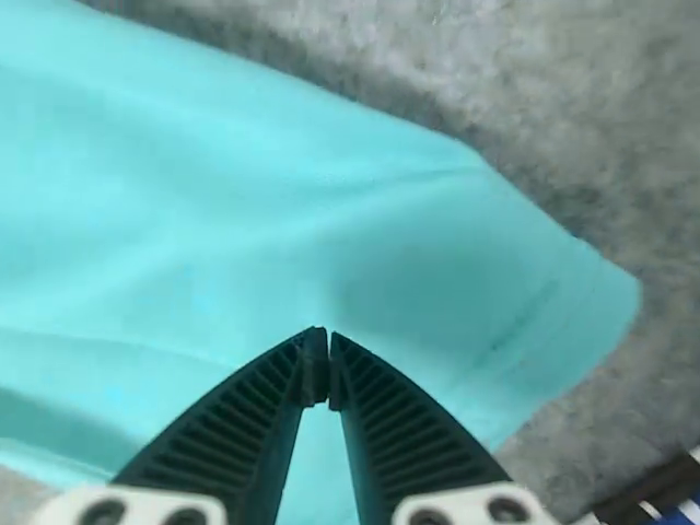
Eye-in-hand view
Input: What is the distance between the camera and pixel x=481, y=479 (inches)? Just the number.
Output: 3.2
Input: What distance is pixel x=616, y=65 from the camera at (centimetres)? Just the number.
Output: 11.9
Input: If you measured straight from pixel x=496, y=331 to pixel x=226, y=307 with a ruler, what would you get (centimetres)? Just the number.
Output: 7.3
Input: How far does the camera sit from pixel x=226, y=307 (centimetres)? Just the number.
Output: 13.3
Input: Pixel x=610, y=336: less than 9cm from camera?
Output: No
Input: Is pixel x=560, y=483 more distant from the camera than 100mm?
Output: Yes
